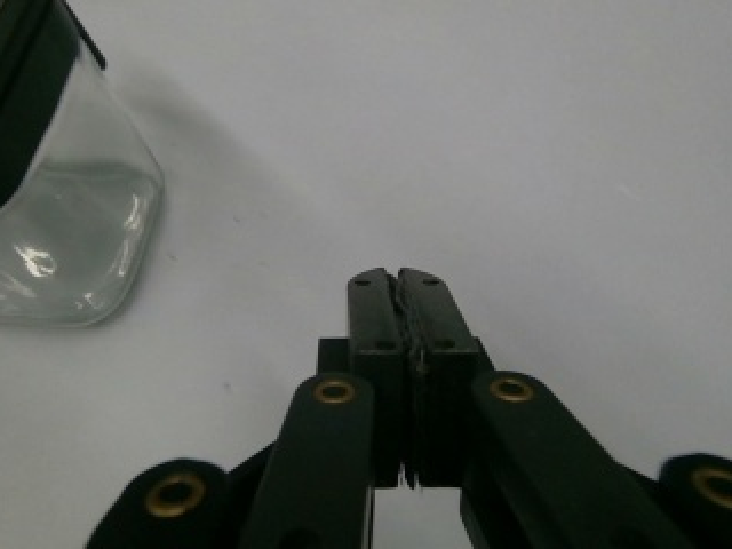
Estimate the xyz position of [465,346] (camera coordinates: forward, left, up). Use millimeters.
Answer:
(73, -14, -11)

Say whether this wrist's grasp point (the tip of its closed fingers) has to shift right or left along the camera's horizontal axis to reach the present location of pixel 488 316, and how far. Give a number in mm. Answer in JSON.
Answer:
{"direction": "right", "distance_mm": 36}

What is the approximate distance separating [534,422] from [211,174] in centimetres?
16.8

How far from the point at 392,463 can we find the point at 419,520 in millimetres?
83

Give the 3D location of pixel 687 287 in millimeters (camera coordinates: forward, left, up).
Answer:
(177, -113, -4)

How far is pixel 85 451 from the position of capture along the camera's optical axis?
15.2 centimetres

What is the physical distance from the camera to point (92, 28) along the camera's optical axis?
0.232m

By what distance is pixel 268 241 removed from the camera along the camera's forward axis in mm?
184

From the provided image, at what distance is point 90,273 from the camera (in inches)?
7.00

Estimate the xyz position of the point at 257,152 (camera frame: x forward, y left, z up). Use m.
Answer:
(0.201, 0.044, 0.050)

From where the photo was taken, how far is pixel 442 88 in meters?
0.216

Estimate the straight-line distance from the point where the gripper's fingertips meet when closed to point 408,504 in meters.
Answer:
0.070

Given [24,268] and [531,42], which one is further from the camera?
[531,42]

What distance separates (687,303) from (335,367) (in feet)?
0.493

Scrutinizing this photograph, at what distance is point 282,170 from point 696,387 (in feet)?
0.537

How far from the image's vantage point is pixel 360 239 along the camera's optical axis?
0.184 metres

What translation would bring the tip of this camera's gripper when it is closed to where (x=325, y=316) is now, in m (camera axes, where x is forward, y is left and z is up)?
(0.059, 0.019, -0.008)

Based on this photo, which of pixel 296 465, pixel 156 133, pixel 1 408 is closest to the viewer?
pixel 296 465

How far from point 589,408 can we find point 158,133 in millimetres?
193

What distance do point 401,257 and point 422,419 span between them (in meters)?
0.111

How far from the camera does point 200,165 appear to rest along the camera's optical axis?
19.8 cm

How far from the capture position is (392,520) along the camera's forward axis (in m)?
0.144

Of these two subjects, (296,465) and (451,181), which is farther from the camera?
(451,181)

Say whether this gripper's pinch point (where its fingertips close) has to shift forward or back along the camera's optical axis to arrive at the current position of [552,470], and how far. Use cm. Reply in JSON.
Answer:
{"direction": "back", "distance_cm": 5.9}

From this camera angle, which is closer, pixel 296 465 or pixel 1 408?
pixel 296 465

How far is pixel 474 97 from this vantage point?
0.701 feet

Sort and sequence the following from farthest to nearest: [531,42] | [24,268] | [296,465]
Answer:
[531,42]
[24,268]
[296,465]
